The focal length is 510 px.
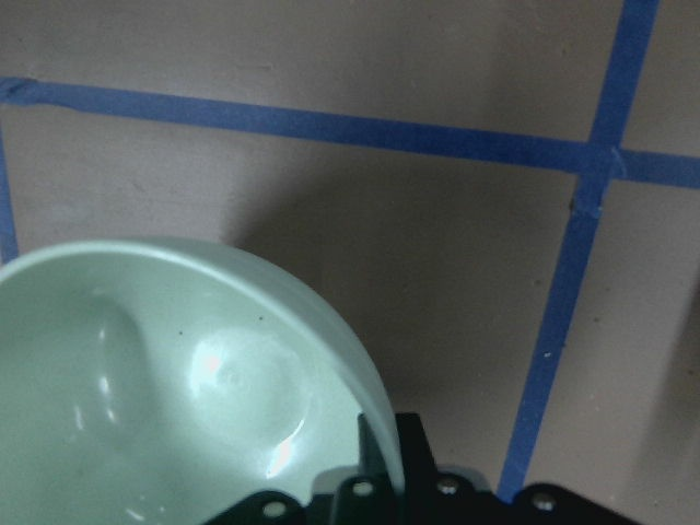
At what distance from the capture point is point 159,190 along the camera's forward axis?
0.687 ft

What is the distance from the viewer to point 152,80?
0.195 meters

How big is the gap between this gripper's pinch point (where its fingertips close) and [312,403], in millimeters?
36

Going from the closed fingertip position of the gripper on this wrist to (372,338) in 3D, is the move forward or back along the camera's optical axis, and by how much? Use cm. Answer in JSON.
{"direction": "forward", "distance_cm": 5.2}

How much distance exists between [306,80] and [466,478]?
140mm

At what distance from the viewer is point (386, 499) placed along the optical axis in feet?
0.365

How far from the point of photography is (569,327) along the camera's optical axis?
19.6 cm

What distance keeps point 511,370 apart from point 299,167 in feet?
0.386

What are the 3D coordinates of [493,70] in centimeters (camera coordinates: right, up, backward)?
(4.8, 6.5, -17.1)

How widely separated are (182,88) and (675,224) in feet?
0.610

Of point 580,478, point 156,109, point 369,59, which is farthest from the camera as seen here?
point 580,478

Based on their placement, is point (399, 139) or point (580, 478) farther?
point (580, 478)

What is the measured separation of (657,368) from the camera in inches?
7.68

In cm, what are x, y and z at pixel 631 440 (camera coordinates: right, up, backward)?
(11.5, -7.2, -20.8)

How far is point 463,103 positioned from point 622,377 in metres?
0.123

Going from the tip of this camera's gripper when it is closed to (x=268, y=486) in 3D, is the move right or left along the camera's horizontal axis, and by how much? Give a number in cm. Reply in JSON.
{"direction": "left", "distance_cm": 4.3}

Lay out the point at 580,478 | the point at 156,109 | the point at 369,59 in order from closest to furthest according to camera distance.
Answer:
the point at 369,59 → the point at 156,109 → the point at 580,478

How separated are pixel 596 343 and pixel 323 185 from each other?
122 millimetres

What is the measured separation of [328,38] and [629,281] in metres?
0.139

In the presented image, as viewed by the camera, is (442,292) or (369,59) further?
(442,292)

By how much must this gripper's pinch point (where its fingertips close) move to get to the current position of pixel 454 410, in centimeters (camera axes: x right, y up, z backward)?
(3.2, -0.5, -5.8)

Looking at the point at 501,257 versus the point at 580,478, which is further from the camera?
the point at 580,478

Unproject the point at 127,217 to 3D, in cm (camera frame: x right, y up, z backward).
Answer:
(-9.6, 2.0, -21.7)

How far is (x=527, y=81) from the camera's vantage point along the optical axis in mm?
170

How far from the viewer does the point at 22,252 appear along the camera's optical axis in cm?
23.5

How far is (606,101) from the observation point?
167mm

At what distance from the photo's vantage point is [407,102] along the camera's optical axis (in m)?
0.179
